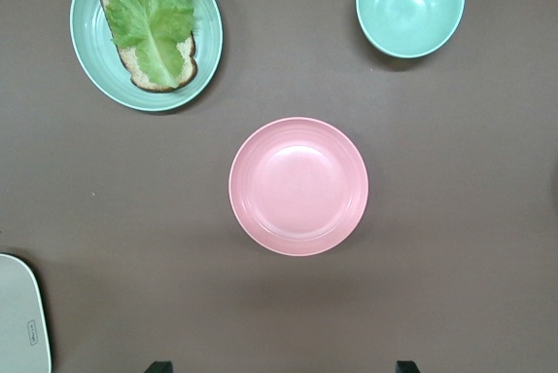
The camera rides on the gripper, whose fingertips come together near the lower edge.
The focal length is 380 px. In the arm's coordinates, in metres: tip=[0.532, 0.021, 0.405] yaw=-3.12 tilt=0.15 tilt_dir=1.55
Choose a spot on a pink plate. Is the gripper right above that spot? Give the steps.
Pink plate: at (297, 186)
Where the gripper would land: (303, 204)
Offset right in the image ≈ -0.007 m
Offset up in the image ≈ 0.027 m
Image right, in the arm's axes = (cos(yaw), sin(yaw)) = (cos(-3.12), sin(-3.12)) = (-1.000, -0.022)
Image up, in the arm's axes = (-sin(yaw), cos(yaw)) = (0.022, -1.000)
Move = offset right × image right + offset up × image up = -0.007 × (-1.000, -0.022) + 0.027 × (0.022, -1.000) = (0.008, -0.027) m
Target = tip + move = (0.532, 0.021) + (0.008, -0.027) = (0.540, -0.006) m
Distance to move = √(0.008² + (-0.027)²) = 0.028 m
Lined up (within 0.02 m)? 0.028 ≥ 0.02, so no
